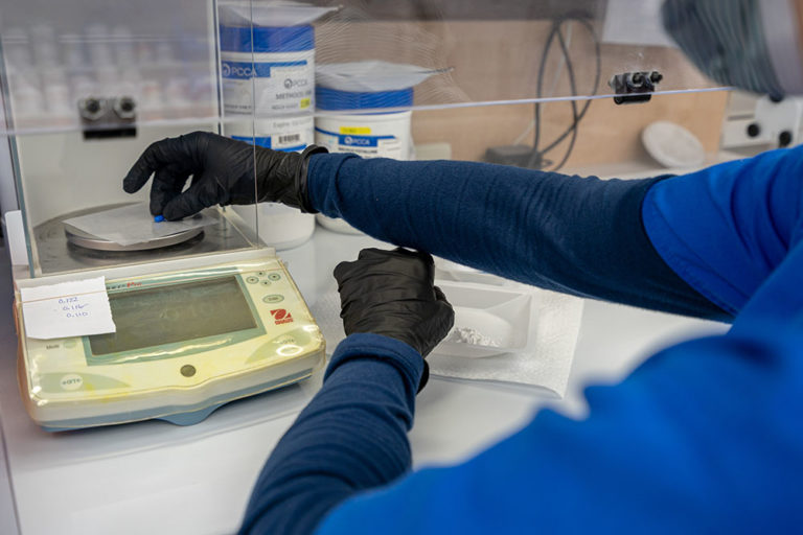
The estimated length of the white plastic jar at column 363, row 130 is 16.1 centimeters.
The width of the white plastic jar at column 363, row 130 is 11.3 centimeters.
